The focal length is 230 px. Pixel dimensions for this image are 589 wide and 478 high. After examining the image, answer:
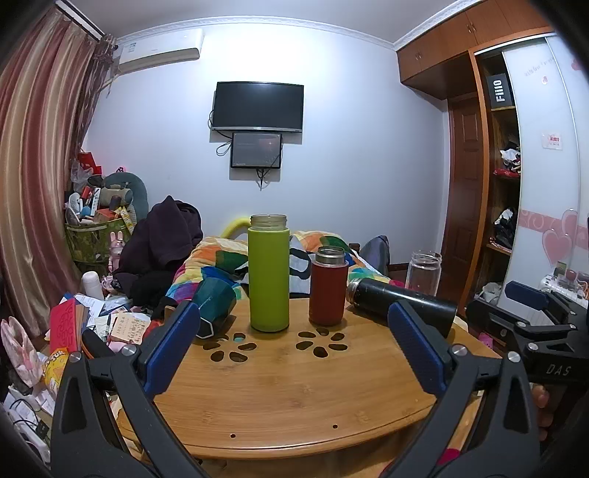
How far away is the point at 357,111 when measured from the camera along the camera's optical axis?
181.6 centimetres

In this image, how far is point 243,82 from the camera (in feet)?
4.972

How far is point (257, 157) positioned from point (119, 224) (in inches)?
47.42

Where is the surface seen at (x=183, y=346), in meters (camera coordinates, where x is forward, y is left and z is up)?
(0.086, 0.051, -0.050)

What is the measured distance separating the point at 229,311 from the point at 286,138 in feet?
5.643

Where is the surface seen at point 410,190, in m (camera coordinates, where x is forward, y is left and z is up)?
(2.114, -1.215, 0.502)

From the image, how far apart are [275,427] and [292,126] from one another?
6.196ft

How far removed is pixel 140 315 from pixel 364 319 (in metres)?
0.721

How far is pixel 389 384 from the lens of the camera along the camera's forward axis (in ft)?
0.704

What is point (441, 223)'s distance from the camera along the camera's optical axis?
2.273 metres

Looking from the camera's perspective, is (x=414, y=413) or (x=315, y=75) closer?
(x=414, y=413)

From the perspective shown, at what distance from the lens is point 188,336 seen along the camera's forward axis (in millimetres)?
93

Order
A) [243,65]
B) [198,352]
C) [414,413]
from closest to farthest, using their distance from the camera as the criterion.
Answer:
[414,413]
[198,352]
[243,65]

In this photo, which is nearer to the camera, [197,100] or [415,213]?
[197,100]

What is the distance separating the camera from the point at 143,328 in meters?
0.561

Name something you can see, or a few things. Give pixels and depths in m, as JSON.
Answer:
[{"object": "round bamboo table", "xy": [294, 396], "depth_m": 0.204}, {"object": "tall lime green bottle", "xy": [268, 272], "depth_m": 0.317}, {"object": "black flask", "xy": [423, 305], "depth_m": 0.308}, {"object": "television", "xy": [258, 107], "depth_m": 1.601}, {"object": "dark green cup", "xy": [213, 305], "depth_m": 0.307}, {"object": "colourful blanket", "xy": [220, 257], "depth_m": 0.892}]

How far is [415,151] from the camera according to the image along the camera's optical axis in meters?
2.023

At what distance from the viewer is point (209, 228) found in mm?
1831
